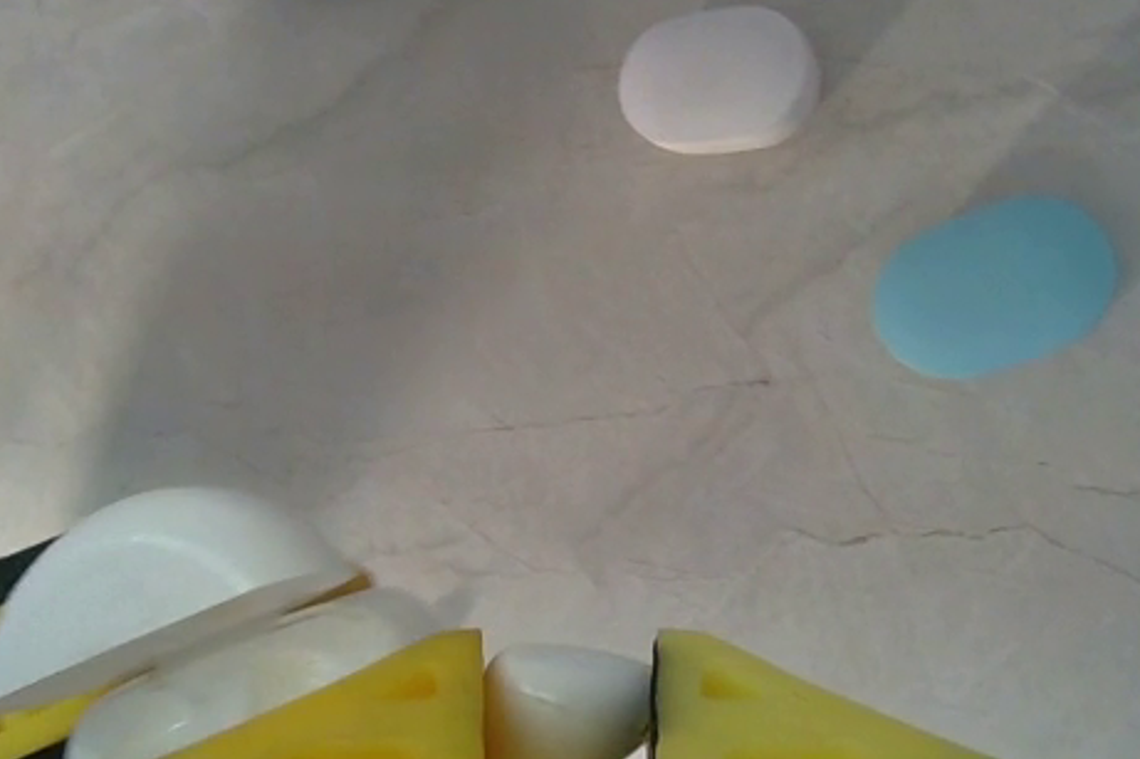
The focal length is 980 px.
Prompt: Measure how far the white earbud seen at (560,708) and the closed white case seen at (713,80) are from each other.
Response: 23.2 cm

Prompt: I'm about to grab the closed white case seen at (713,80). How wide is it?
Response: 4.2 cm

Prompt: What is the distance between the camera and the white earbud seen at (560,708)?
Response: 8.5 cm

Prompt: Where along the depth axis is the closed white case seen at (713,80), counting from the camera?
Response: 28.7 cm

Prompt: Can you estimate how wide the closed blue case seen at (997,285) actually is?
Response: 4.0 cm

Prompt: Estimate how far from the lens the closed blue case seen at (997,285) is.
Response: 24.6 cm

